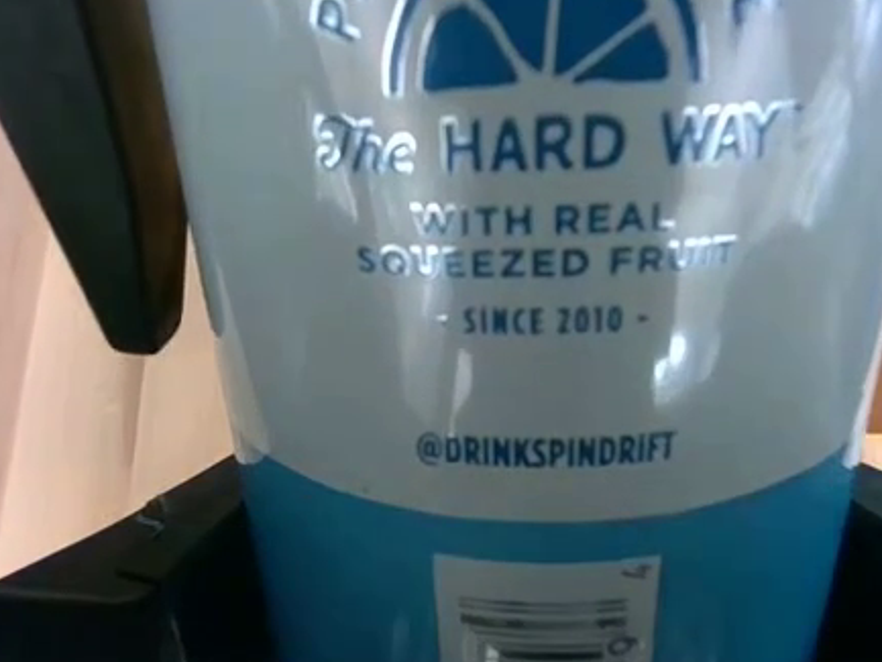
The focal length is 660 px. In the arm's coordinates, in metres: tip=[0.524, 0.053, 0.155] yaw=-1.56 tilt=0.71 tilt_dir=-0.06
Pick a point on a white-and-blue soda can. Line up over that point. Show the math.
White-and-blue soda can: at (557, 318)
Spot straight below the gripper: (537, 449)
Gap right in the image: about -0.009 m (measured parallel to the ground, though from here the point appears right of the landing spot)
Gap up in the image: about -0.003 m
Image right, in the arm's axes = (cos(yaw), sin(yaw)) = (cos(-1.56), sin(-1.56)) = (0.011, -1.000)
Image up, in the arm's axes = (-sin(yaw), cos(yaw)) = (1.000, 0.011)
Move = gap right * image right + gap up * image up = -0.009 * (0.011, -1.000) + (-0.003) * (1.000, 0.011) = (-0.003, 0.009) m
Goal = tip + move = (0.524, 0.053) + (-0.003, 0.009) = (0.521, 0.062) m
Distance to move = sqrt((-0.003)^2 + 0.009^2) = 0.009 m
Lined up before the move (within 0.02 m)? 0.009 < 0.02, so yes
